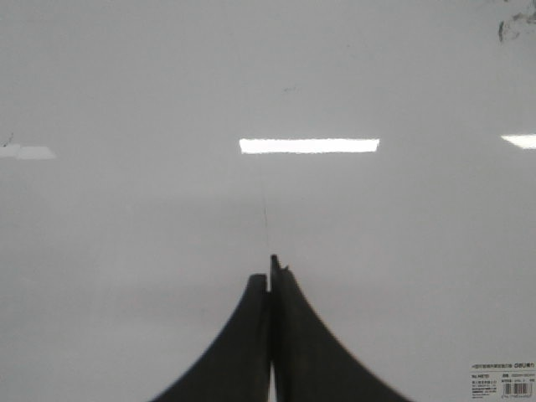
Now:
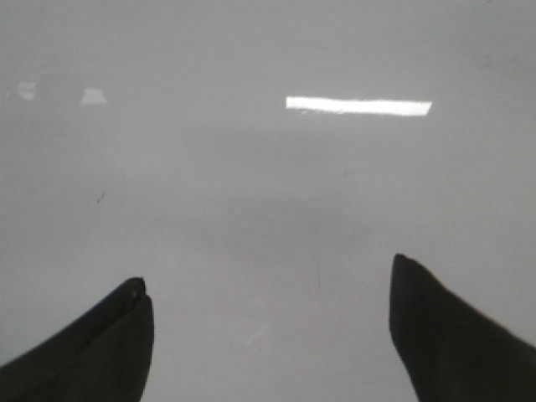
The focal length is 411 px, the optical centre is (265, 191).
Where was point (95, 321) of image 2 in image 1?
on the gripper
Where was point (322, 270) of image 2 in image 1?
[269, 203]
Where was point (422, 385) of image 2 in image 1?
on the gripper
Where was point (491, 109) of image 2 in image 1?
[426, 13]
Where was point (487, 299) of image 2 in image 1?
[448, 217]
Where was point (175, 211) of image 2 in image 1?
[97, 151]
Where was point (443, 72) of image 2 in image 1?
out of view
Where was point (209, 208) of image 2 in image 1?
[137, 145]
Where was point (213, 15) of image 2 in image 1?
out of view
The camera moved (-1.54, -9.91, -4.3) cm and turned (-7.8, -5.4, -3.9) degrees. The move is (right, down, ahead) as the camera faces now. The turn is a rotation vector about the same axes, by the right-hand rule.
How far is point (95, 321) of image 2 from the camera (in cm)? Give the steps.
Match in image 1: it moves with the camera, so can't triangulate
Depth ~ 8.9 cm
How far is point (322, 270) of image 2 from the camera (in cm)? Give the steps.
Match in image 1: (269, 203)
Lens distortion: small
With the camera's turn undone = (269, 203) rotated by (7.8, 5.4, 3.9) degrees = (309, 148)
Shift in y = 148 - 270 = -122 px
Pixels from centre = 148 - 191 = -43 px
Depth = (focal length * move down - pixels from centre * move ahead) / shift = (411 * (-9.91) - (-43) * (-4.3)) / (-122) = (-4073.01 - 184.9) / (-122) = -4257.91 / (-122) = 34.9 cm
